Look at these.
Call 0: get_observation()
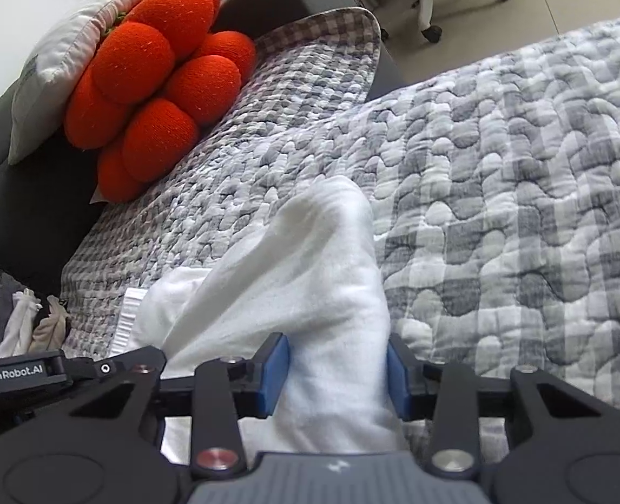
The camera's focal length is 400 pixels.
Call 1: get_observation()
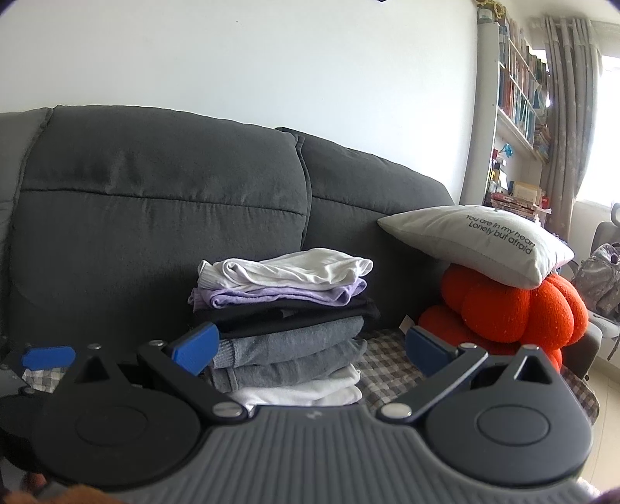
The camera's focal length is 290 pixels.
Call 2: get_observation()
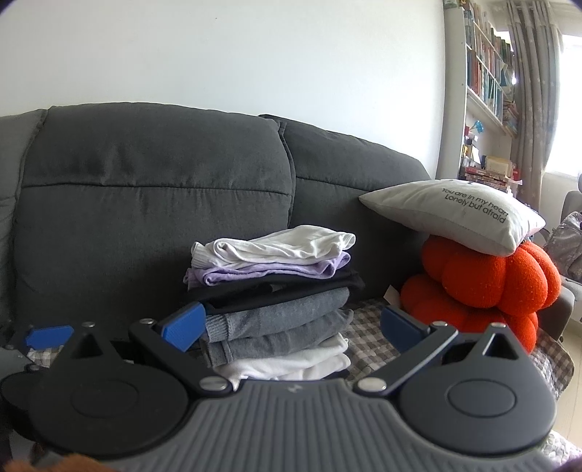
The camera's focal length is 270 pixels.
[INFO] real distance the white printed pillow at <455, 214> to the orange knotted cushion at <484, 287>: 0.143 metres
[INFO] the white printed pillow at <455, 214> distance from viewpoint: 0.425 metres
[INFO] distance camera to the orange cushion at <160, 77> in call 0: 0.520 metres
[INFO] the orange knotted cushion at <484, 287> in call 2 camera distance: 0.387 metres
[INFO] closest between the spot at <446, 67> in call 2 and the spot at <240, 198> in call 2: the spot at <240, 198> in call 2
